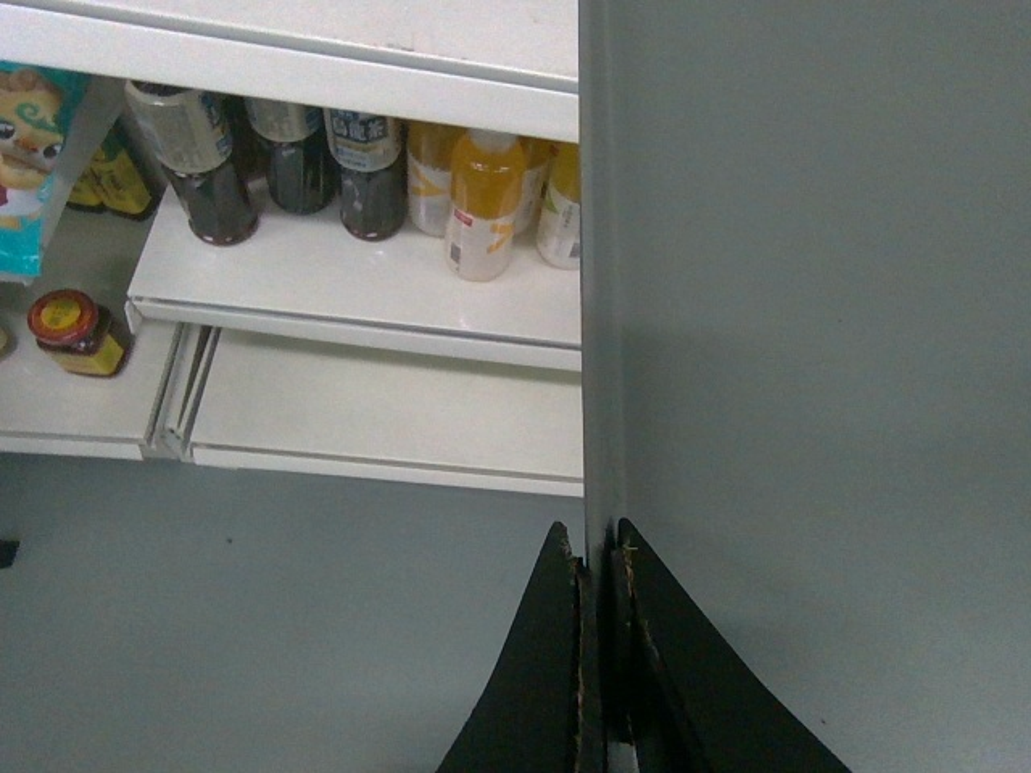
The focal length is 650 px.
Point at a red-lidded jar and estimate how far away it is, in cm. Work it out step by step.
Location: (76, 330)
Opposite edges: (56, 360), (102, 306)
Apparent size = √((102 - 56)² + (360 - 306)²) = 71 px
Real size ≈ 8.5 cm
Depth = focal length · real size / apparent size = 650 · 8.5 / 71 = 77.8 cm
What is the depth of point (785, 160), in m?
0.137
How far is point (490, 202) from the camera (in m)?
0.545
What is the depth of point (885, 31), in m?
0.154
